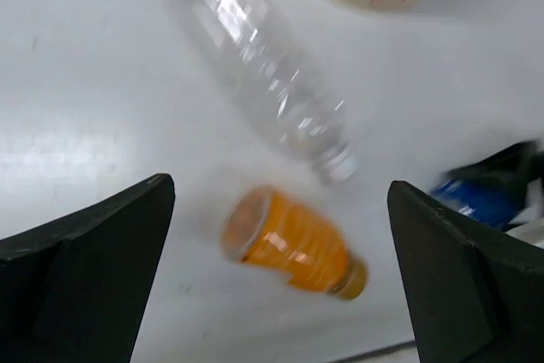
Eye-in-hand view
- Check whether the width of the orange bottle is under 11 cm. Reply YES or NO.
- YES
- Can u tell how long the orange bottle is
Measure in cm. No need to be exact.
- Estimated 12 cm.
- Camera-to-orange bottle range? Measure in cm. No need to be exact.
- It's roughly 28 cm from the lens.
